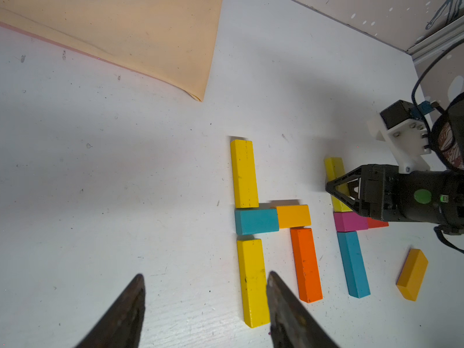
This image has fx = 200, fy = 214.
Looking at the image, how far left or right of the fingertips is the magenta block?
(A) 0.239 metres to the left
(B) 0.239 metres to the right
B

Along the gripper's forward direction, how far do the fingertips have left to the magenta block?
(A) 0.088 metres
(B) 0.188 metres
B

